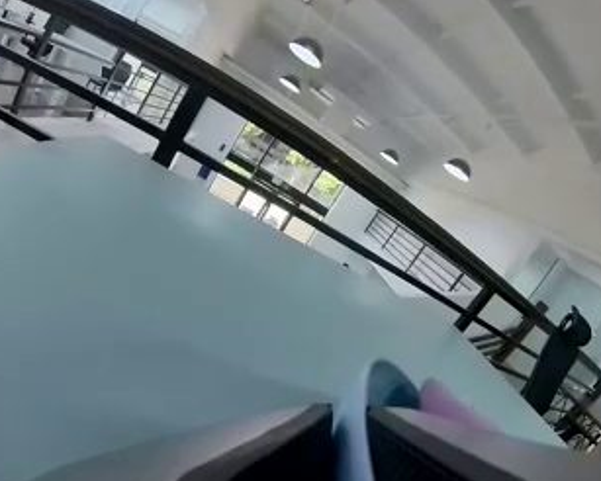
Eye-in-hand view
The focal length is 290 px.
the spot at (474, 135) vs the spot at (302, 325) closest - the spot at (302, 325)
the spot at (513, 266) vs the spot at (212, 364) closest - the spot at (212, 364)
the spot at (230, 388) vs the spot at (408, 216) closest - the spot at (230, 388)
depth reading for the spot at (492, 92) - 390.9 cm
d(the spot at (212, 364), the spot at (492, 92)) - 540.8 cm
